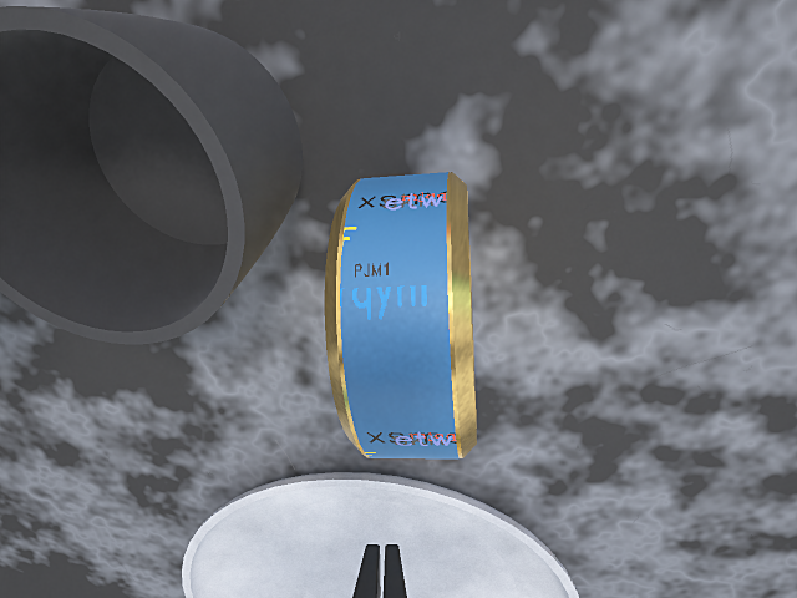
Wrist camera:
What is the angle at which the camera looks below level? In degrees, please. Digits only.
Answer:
61
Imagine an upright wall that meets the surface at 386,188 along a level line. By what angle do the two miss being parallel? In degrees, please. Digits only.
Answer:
7
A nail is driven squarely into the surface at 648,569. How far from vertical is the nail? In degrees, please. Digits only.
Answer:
0
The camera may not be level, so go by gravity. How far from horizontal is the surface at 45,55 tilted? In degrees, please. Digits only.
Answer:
87
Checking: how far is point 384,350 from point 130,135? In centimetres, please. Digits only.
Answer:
13.0
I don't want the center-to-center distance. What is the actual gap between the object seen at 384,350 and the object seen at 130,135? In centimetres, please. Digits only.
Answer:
2.0
